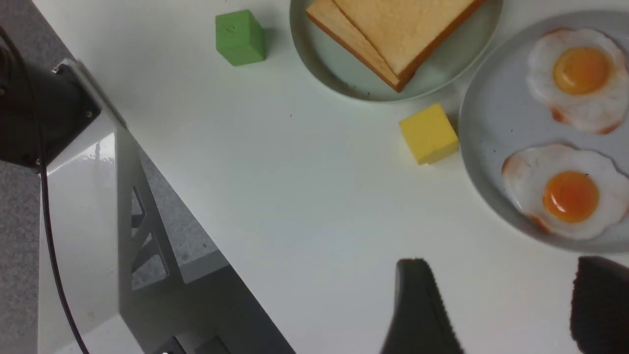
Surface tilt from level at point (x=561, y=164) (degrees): 4
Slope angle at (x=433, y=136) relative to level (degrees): 0
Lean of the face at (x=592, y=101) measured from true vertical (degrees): 89
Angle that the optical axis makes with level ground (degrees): 70
